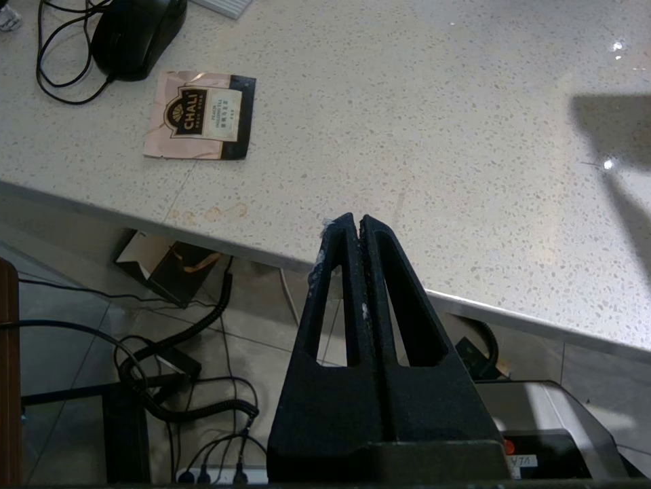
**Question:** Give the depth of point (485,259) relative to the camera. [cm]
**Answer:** It's about 35.8 cm away.

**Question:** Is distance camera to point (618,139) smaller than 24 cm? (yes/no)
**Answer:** No

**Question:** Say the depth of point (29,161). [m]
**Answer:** Roughly 0.386 m from the viewpoint.

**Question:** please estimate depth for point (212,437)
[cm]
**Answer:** Maybe 108.9 cm.

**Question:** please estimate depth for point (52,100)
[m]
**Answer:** About 0.408 m from the camera.

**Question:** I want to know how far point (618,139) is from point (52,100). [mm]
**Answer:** ~519 mm

